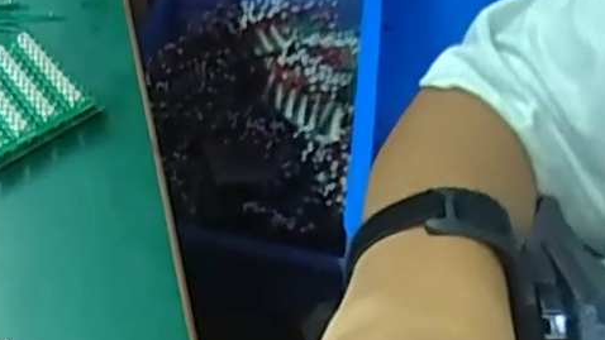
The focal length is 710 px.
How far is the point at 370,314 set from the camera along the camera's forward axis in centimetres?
23.7

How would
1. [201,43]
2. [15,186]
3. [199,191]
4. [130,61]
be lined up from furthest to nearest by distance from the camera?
[201,43]
[199,191]
[130,61]
[15,186]

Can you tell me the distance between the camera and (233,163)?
2.897ft

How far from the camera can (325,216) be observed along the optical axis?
0.910m

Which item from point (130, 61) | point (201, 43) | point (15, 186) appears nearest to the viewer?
point (15, 186)

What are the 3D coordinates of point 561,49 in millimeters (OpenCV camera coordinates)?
(108, -53, 341)

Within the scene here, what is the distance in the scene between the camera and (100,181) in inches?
15.15

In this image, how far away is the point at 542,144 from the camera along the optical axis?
14.10 inches

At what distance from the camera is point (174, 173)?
86.9 cm

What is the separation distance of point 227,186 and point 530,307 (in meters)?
0.624

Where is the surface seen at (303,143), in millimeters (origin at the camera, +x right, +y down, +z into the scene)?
(-4, -34, 921)

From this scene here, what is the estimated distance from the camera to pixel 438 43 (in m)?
1.156

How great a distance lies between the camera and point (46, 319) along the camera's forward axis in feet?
1.070

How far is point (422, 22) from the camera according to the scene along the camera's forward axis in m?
1.138

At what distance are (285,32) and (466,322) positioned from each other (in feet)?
2.682

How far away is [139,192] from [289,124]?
1.791 ft

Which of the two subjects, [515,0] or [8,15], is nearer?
[515,0]

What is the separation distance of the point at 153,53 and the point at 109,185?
624mm

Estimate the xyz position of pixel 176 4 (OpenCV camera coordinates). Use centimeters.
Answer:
(-19.8, -26.0, 108.8)

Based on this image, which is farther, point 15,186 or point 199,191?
point 199,191

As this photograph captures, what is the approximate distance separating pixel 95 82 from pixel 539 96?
0.802 feet

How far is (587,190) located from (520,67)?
0.065 meters

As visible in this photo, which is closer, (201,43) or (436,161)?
(436,161)
